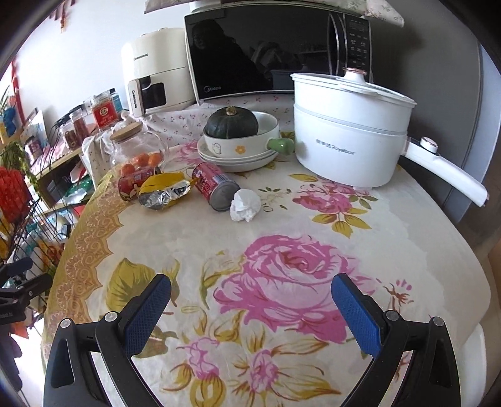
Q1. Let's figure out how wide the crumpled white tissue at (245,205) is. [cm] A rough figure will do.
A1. 4 centimeters

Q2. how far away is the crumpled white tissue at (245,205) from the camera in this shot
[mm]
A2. 242 millimeters

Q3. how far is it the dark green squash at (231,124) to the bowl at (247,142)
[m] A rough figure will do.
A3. 0.05 meters

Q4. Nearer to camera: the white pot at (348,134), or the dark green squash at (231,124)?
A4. the white pot

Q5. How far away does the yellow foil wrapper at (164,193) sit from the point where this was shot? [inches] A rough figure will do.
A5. 11 inches

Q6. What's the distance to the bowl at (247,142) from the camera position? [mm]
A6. 307 millimeters

